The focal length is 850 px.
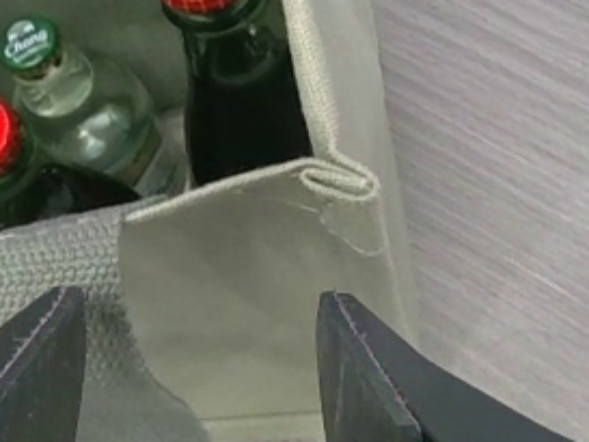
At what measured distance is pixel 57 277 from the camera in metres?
0.15

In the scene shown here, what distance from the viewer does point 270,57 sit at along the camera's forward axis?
0.742 ft

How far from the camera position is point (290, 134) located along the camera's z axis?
0.829 ft

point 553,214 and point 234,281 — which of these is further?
point 553,214

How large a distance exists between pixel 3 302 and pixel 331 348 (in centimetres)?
6.2

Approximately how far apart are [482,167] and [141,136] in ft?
0.62

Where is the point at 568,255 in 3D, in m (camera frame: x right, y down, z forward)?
(0.138, 0.018, 0.445)

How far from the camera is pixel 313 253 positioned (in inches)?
7.13

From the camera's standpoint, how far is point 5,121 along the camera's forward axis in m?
0.23

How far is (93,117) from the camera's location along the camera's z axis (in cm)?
36.3

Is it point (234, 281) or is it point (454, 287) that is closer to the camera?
point (234, 281)

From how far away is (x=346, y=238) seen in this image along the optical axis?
0.17 metres

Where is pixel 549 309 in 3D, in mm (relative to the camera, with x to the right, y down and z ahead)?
(126, 44, 436)

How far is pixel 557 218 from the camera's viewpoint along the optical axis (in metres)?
0.45

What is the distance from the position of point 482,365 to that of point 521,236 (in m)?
0.07

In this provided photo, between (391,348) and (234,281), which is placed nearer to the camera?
(391,348)

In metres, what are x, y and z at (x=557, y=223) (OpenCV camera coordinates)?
(0.135, 0.001, 0.451)

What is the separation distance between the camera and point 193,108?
247 mm

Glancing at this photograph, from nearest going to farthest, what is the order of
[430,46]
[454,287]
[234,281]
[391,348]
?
[391,348], [234,281], [454,287], [430,46]

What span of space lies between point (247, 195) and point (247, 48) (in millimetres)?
74

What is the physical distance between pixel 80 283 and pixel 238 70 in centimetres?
9.3

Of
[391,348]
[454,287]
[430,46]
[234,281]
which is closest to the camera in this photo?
[391,348]

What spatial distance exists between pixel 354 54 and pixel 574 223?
11.33 inches
